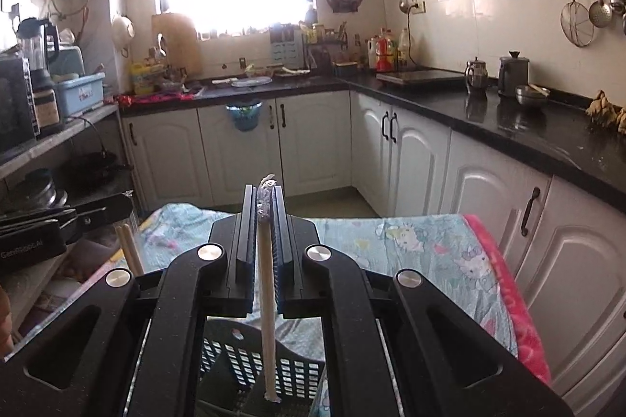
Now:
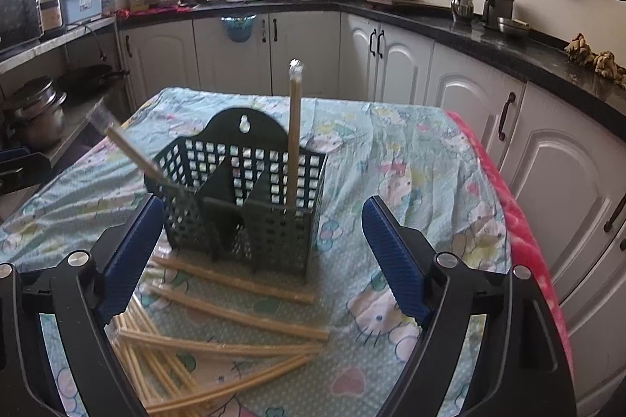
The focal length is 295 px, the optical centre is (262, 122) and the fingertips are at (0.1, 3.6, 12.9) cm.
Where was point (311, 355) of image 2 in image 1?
out of view
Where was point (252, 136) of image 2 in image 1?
[245, 342]
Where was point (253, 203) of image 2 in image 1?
[249, 416]
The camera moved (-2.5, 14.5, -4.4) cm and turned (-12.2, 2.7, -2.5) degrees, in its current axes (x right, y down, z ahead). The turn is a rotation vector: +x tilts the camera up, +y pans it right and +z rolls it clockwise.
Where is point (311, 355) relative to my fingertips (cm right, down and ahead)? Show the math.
Match in image 1: out of view, so can't triangulate
Depth by eye ≈ 20.2 cm
Right of the camera ≈ 4.4 cm
Down from the camera ≈ 21.1 cm
From the fingertips = (right, down, depth) - fingertips = (4.4, 21.1, 20.2) - (0.1, 3.6, 12.9) = (4.3, 17.5, 7.3) cm
Between the fingers? no
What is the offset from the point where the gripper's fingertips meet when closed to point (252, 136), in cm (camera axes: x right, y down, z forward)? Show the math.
Match in image 1: (245, 342)
Lens distortion: too large to triangulate
Depth by eye ≈ 30.8 cm
Right of the camera = (x - centre x) · depth / focal length = (252 - 262) · 30.8 / 295 = -1.0 cm
Down from the camera = (y - centre y) · depth / focal length = (136 - 122) · 30.8 / 295 = 1.5 cm
From the fingertips = (right, down, depth) - fingertips = (-1.0, 1.5, 30.8) - (0.1, 3.6, 12.9) = (-1.1, -2.1, 17.9) cm
Between the fingers? no
